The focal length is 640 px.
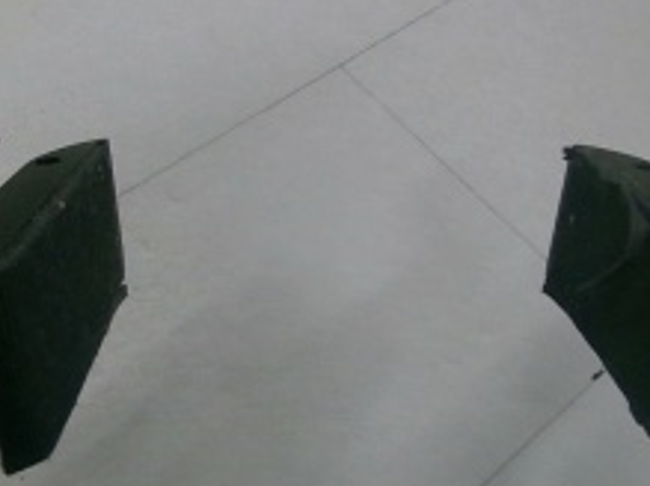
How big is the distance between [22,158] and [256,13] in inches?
2.76

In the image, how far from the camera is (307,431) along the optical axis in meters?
0.124

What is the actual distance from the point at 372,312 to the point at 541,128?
0.067 meters

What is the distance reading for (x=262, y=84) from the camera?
0.517 feet

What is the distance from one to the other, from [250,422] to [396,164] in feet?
0.225

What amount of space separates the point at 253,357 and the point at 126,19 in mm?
96

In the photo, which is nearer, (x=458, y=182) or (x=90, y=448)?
(x=90, y=448)

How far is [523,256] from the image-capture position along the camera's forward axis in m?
0.146

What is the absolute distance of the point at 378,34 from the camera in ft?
0.554

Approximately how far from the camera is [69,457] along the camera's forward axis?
0.387 ft

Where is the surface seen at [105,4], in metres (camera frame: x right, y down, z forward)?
(-0.058, -0.063, 0.166)

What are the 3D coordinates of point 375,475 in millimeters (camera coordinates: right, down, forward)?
(9, 44, 122)

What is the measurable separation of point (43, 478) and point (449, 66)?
13.4cm

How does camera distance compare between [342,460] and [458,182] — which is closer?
[342,460]

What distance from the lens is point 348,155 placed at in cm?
15.4

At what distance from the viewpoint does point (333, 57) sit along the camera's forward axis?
16.3cm

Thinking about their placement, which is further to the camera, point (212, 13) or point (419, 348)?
point (212, 13)

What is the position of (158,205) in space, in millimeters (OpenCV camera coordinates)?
(-37, -8, 143)

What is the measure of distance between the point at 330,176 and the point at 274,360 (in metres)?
0.046

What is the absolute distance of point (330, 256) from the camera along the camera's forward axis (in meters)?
0.142

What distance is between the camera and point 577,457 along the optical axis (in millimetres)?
126
